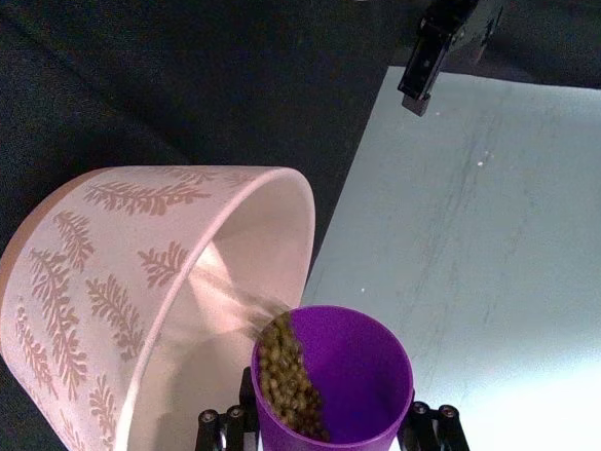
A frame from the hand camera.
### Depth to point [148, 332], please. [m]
0.093 meters.

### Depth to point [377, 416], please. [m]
0.159 meters.

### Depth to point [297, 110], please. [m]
0.335 meters.

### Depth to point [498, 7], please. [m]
0.284 meters.

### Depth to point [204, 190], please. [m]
0.118 meters.

